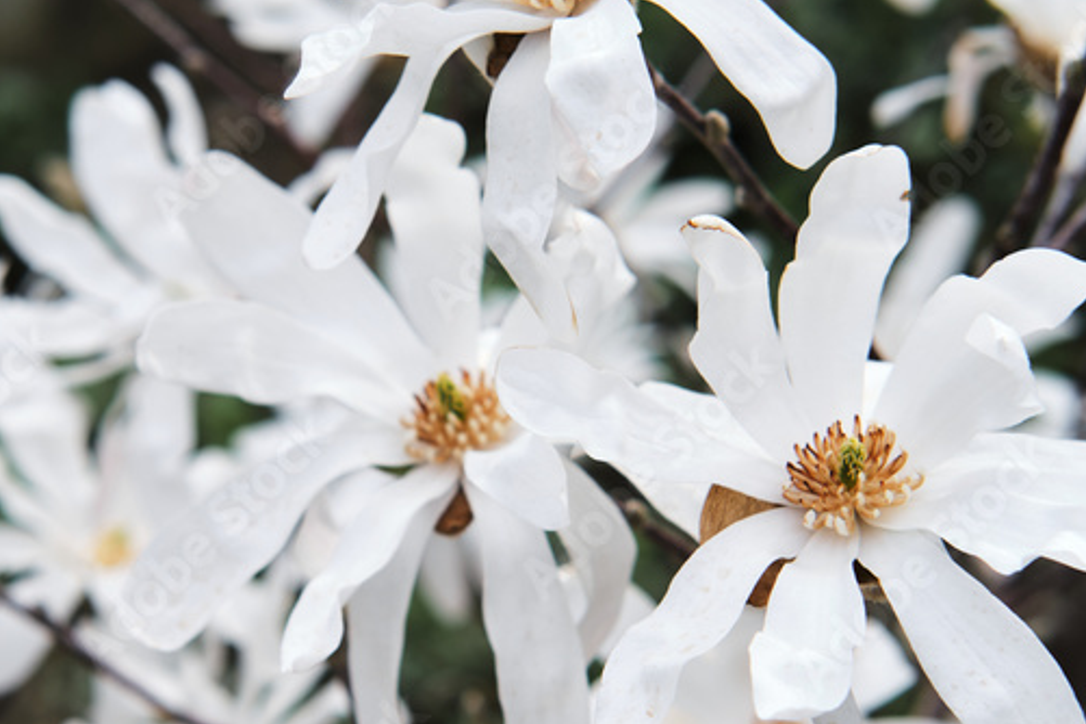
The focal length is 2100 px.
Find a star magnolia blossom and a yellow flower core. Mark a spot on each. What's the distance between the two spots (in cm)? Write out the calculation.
Star magnolia blossom: pixel (868, 480), depth ~ 26.4 cm
Yellow flower core: pixel (848, 475), depth ~ 26.0 cm
Difference in the image plane ~ 0.3 cm
Depth difference = 26.4 - 26.0 = 0.4 cm
Distance = sqrt(difference in the image plane**2 + depth difference**2) = sqrt(0.3**2 + 0.4**2) = 0.5 cm
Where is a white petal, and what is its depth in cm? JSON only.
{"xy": [1080, 508], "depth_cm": 25.3}
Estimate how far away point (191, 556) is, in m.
0.286
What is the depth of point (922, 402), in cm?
26.3
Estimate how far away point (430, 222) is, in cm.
29.9
